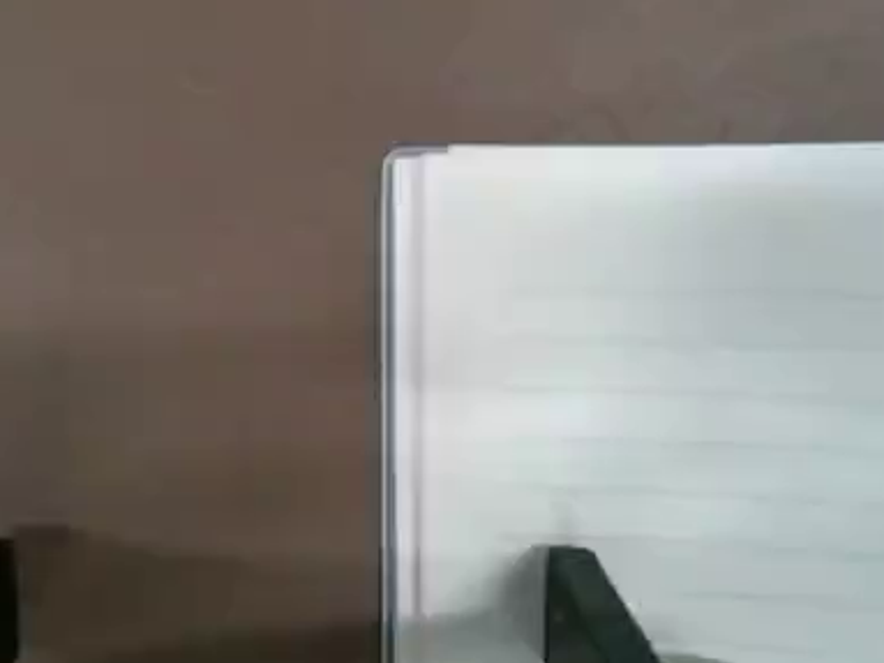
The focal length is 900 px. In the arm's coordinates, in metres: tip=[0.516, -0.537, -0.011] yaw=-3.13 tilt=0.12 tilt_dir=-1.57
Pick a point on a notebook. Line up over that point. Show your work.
Notebook: pixel (755, 373)
Going straight down, the gripper lands at: (284, 555)
Gap right in the image ≈ 0.077 m
Gap up in the image ≈ 0.033 m
Image right, in the arm's axes = (cos(yaw), sin(yaw)) = (cos(-3.13), sin(-3.13)) = (-1.000, -0.012)
Image up, in the arm's axes = (-sin(yaw), cos(yaw)) = (0.012, -1.000)
Move = gap right × image right + gap up × image up = 0.077 × (-1.000, -0.012) + 0.033 × (0.012, -1.000) = (-0.077, -0.034) m
New position = tip + move = (0.516, -0.537) + (-0.077, -0.034) = (0.439, -0.571) m
Distance to move = √((-0.077)² + (-0.034)²) = 0.084 m
Lined up to begin with (within 0.02 m)? 0.084 ≥ 0.02, so no
